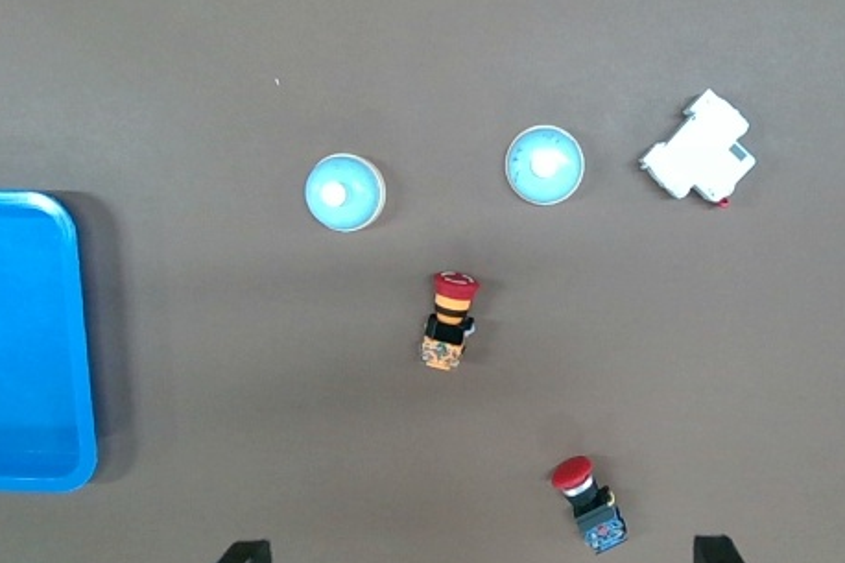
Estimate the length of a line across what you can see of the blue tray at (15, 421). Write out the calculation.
Physical size ~ 26.2 cm
Edges: (15, 191), (15, 490)
Size in the image = 490 - 191 = 299 px
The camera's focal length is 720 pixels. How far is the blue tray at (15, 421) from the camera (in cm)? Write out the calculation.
Distance from the camera = focal length * physical size / size in the image = 720 * 26.2 / 299 = 63.1 cm
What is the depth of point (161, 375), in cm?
63.1
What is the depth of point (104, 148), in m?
0.599
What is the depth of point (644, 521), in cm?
63.5
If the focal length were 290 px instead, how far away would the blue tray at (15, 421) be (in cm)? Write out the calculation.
Distance from the camera = focal length * physical size / size in the image = 290 * 26.2 / 299 = 25.4 cm
